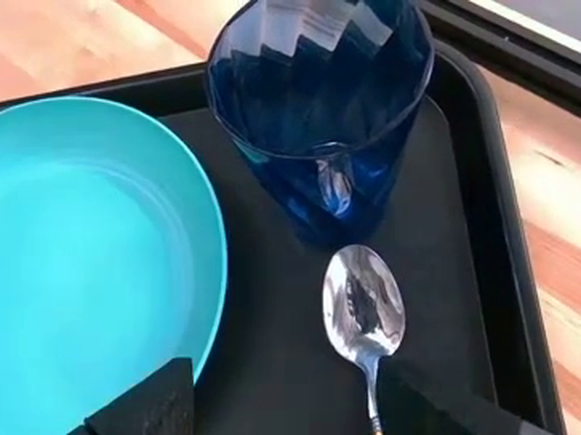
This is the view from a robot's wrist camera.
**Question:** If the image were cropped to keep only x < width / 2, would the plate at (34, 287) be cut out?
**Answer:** No

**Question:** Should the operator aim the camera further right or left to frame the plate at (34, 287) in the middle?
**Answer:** Left

